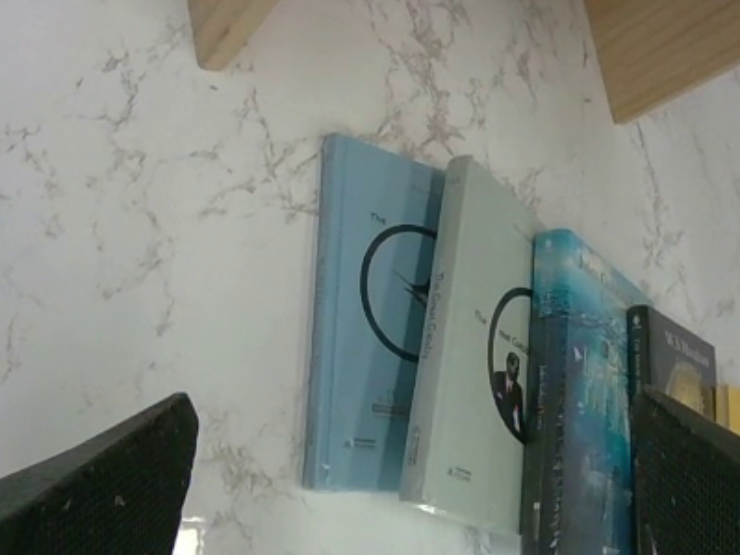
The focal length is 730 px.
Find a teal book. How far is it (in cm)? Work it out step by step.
Position in the image: (381, 199)
Edge pixels: (365, 489), (383, 150)
Span in pixels = √((383 − 365)² + (489 − 150)²) = 339 px
Real span ≈ 21.3 cm
Distance = focal length × real span ÷ span in pixels = 730 × 21.3 ÷ 339 = 45.9 cm
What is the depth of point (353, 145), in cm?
45.8
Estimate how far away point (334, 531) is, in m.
0.409
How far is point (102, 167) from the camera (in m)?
0.375
